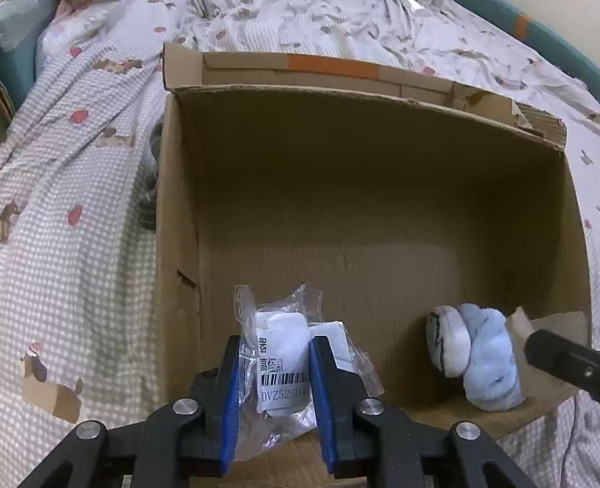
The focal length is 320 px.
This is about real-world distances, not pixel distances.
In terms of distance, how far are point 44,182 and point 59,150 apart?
4.7cm

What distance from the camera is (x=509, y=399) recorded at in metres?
0.160

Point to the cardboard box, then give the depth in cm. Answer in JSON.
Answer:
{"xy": [334, 197], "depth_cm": 25.1}

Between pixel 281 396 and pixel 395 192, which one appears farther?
pixel 395 192

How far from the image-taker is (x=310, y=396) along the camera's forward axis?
0.113m

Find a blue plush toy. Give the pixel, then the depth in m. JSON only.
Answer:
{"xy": [484, 357], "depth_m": 0.176}

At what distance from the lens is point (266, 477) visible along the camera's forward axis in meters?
0.117

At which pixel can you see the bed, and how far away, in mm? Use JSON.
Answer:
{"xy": [71, 197], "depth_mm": 265}

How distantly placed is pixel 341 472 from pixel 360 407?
0.73 inches

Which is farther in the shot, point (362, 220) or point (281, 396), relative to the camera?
point (362, 220)

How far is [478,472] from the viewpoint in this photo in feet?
0.163

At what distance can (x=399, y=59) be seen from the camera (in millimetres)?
543

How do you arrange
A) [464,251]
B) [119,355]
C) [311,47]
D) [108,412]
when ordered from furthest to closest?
[311,47] > [464,251] > [119,355] > [108,412]

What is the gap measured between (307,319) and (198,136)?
119 millimetres

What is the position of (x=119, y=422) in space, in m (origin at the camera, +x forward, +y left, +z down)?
(0.169, 0.120, 0.120)

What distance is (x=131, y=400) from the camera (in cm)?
18.3

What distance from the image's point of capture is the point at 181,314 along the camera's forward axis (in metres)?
0.146

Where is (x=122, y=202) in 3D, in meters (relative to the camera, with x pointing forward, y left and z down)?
(0.266, 0.162, -0.040)

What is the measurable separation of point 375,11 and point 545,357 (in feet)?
3.693

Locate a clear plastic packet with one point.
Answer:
(284, 365)

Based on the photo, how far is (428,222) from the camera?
0.863 ft
